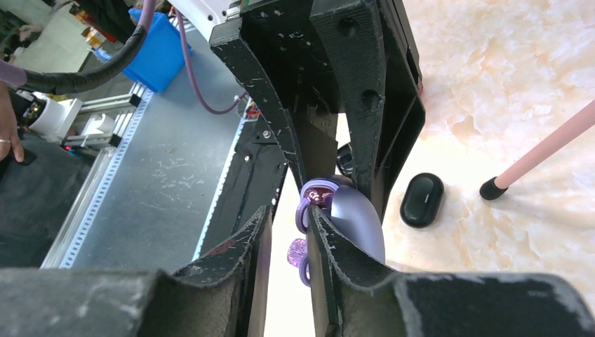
pixel (571, 240) observed depth: 0.28 meters.
lens-to-pixel (539, 127) distance: 0.33 meters.
distance to pixel (207, 164) minus distance to pixel (485, 113): 0.20 meters.
